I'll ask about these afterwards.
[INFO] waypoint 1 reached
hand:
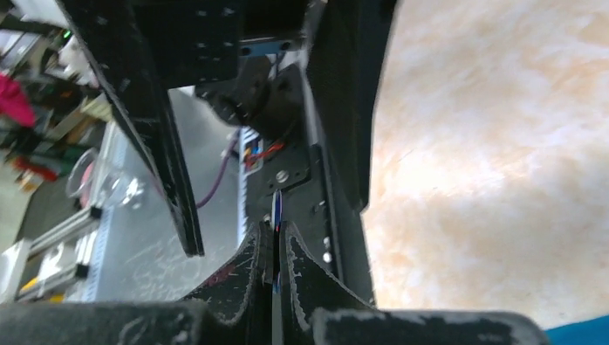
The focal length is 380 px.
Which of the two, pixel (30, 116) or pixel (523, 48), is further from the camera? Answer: Pixel (30, 116)
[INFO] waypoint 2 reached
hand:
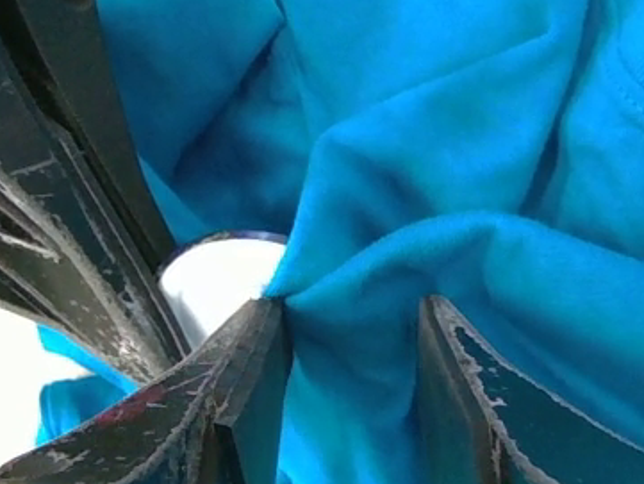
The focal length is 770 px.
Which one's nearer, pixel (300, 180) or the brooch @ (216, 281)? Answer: The brooch @ (216, 281)
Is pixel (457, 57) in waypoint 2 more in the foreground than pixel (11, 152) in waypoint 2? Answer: No
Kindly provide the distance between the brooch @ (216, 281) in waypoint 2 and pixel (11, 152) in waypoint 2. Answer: Roughly 0.044 metres
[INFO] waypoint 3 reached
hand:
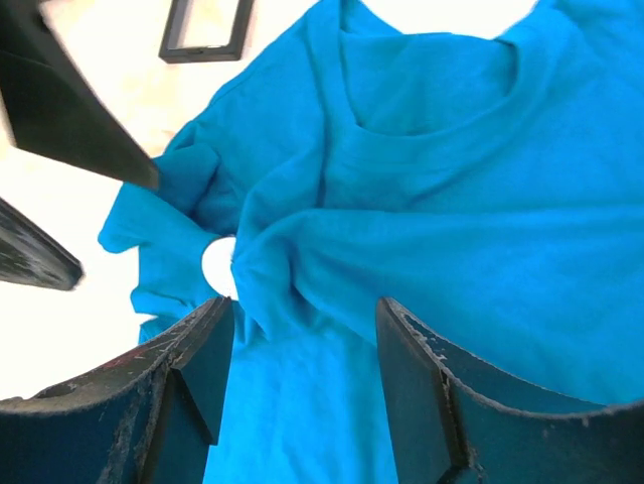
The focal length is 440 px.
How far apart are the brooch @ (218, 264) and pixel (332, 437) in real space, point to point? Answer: Roughly 0.117 metres
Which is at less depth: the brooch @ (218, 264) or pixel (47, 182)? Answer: The brooch @ (218, 264)
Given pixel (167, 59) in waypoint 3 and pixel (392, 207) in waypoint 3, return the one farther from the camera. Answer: Pixel (167, 59) in waypoint 3
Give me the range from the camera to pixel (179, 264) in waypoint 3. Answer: Roughly 0.301 metres
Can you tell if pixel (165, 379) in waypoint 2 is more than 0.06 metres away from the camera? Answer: Yes
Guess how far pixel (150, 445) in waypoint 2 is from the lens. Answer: Roughly 0.080 metres
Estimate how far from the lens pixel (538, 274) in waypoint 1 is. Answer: Roughly 0.280 metres
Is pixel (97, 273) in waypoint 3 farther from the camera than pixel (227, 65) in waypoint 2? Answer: Yes
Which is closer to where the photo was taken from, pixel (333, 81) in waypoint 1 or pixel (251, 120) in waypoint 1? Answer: Pixel (333, 81) in waypoint 1
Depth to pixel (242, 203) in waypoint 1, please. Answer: Roughly 0.500 metres
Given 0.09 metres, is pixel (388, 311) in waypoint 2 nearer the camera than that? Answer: No
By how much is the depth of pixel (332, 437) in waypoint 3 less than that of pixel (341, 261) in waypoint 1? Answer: 0.135 metres
